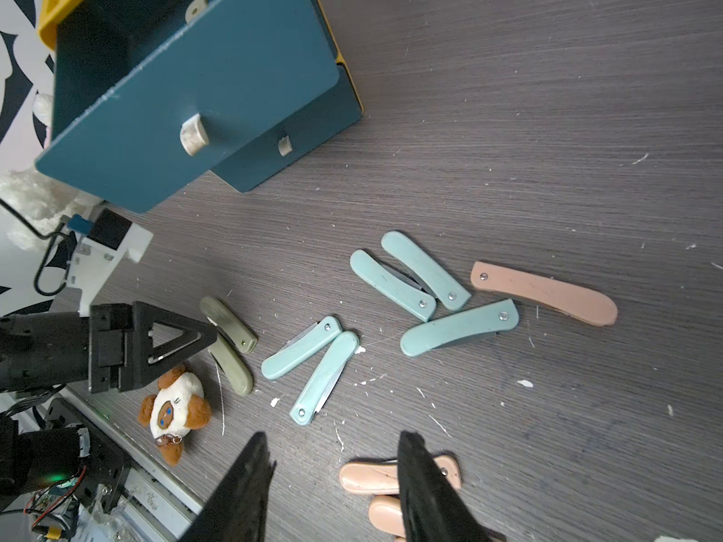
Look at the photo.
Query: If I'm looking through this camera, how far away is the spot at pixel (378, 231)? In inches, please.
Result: 12.7
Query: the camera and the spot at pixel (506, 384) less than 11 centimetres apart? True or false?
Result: False.
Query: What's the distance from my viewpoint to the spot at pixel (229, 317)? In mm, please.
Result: 355
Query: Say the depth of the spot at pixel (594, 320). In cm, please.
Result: 23.0
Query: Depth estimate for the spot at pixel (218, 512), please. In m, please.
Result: 0.064
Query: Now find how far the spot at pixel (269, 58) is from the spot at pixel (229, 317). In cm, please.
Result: 27.1
